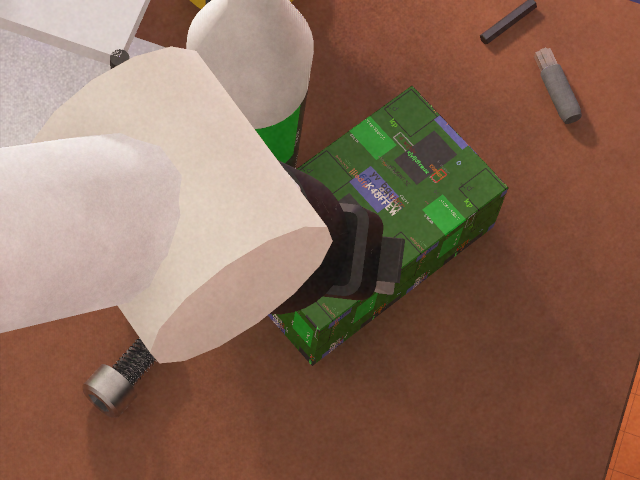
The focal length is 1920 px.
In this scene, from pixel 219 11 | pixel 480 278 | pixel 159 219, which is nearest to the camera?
pixel 159 219

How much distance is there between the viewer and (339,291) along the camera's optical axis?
92.1 centimetres

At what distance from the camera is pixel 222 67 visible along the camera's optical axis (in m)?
1.12

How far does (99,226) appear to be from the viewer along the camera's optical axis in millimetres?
723

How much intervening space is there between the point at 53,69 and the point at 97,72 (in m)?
0.03

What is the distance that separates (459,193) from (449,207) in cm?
1.2

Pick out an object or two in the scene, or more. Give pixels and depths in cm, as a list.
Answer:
- plug [558,86]: 134.7 cm

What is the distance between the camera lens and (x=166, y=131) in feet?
2.52

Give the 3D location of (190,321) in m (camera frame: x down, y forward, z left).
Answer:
(0.033, 0.776, 0.052)

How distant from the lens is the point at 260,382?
125.4cm

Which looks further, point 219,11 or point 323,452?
point 323,452

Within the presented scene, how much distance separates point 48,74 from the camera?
1.32 m

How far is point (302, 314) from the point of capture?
1211 millimetres

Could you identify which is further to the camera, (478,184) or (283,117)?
(478,184)

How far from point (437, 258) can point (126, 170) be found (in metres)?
0.55

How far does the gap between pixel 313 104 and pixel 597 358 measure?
265mm

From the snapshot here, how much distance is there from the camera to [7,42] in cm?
132.9

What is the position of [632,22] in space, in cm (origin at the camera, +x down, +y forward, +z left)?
(-15.8, 139.0, -22.7)
